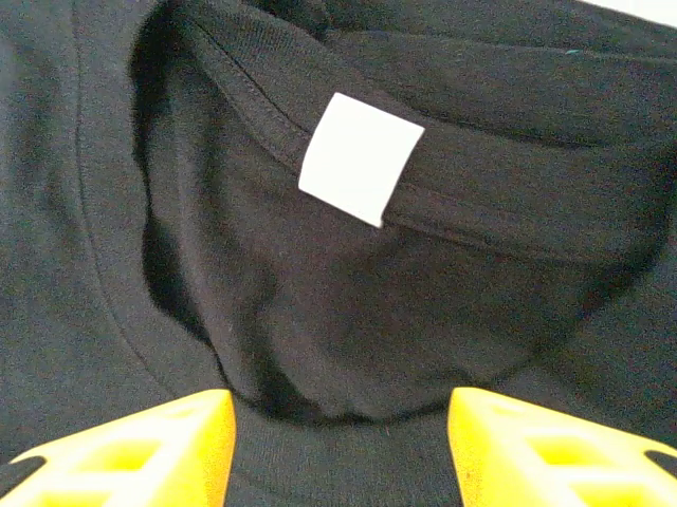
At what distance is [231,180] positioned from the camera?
5.82 inches

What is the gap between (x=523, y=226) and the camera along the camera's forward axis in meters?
0.11

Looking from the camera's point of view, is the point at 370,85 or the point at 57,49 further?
the point at 57,49

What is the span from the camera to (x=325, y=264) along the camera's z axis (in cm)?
13.5

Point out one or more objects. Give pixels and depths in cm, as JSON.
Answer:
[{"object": "collar", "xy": [445, 210], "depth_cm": 12.1}]

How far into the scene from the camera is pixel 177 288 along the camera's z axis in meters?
0.16

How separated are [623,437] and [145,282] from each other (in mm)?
156

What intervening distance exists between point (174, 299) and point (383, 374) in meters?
0.09

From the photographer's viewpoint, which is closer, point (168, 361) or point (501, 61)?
point (501, 61)

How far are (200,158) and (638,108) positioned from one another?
13.4 cm

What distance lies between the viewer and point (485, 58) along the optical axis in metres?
0.12

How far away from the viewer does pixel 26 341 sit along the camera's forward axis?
185mm

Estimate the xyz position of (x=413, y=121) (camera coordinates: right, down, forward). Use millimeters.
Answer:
(24, -40, 125)

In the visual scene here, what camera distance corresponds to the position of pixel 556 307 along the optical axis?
0.12 m

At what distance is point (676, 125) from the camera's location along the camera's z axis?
0.11 meters

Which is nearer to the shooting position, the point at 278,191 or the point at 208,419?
the point at 208,419

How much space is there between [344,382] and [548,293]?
6.8cm

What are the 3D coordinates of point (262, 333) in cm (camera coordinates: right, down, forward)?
(-2.5, 2.8, 14.7)
